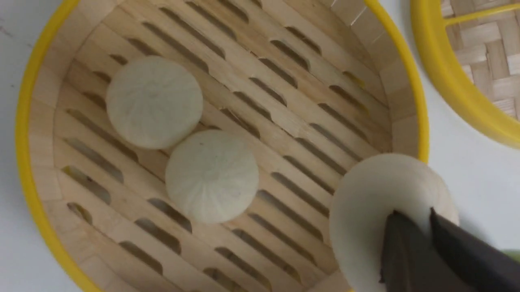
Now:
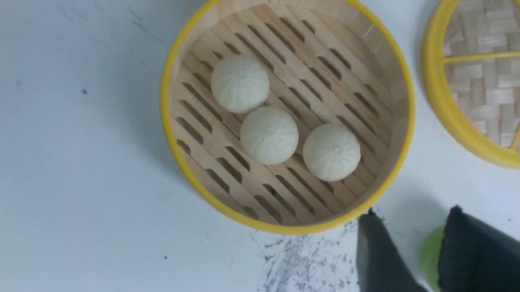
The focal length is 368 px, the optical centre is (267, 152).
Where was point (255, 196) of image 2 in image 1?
[205, 270]
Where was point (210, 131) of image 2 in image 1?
[121, 180]
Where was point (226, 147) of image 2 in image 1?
[150, 201]
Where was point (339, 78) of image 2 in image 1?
[307, 69]
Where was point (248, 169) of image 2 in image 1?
[188, 230]
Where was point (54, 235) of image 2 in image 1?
out of view
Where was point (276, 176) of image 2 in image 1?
[234, 231]
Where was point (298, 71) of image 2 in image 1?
[245, 67]
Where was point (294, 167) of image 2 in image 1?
[260, 212]
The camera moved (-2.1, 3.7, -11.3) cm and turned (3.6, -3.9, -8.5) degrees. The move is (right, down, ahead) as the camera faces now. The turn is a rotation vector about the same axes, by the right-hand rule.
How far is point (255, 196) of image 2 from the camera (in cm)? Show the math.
In image 1: (205, 270)
Lens distortion: small
With the camera's turn undone = (205, 270) rotated by (-3.6, 3.9, 8.5) degrees = (211, 286)
Disparity in y = 286 − 196 = 90 px
Pixels from centre = 286 − 152 = 134 px
Depth = (focal length × move down − pixels from centre × move ahead) ÷ disparity = (368 × 3.7 − 134 × (-11.3)) ÷ 90 = (1361.6 − (-1514.2)) ÷ 90 = 2875.8 ÷ 90 = 32.0 cm
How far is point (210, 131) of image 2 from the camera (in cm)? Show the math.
In image 1: (121, 180)
Lens distortion: small
With the camera's turn undone = (121, 180) rotated by (-3.6, 3.9, 8.5) degrees = (144, 183)
Disparity in x = 144 − 210 = -66 px
Pixels from centre = 144 − 267 = -123 px
Depth = (focal length × move right − pixels from centre × move ahead) ÷ disparity = (368 × (-2.1) − (-123) × (-11.3)) ÷ (-66) = (-772.8 − 1389.9) ÷ (-66) = -2162.7 ÷ (-66) = 32.8 cm
